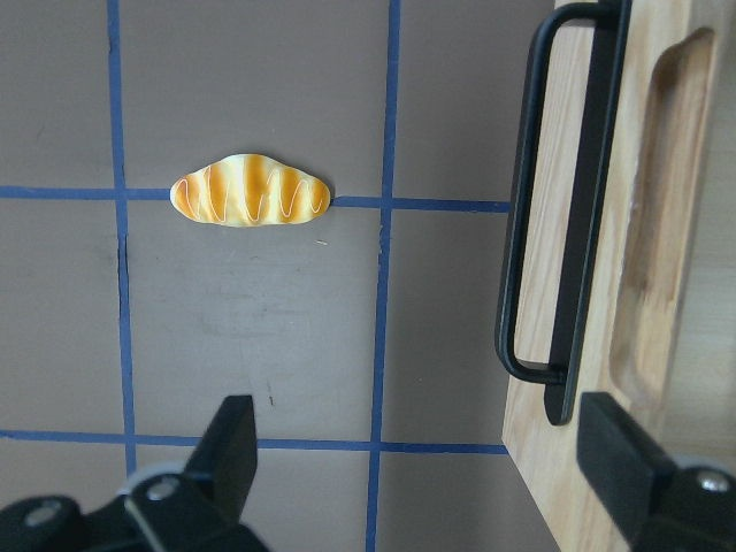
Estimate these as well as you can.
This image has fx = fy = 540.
how do i move the hand so it points straight at the handle at x=524, y=230, left/right and up/down
Measure in centimetres.
5.6 centimetres right, then 3.8 centimetres up.
How much approach distance remains between the fingertips and the handle at x=524, y=230, in centimetres?
10.9 centimetres.
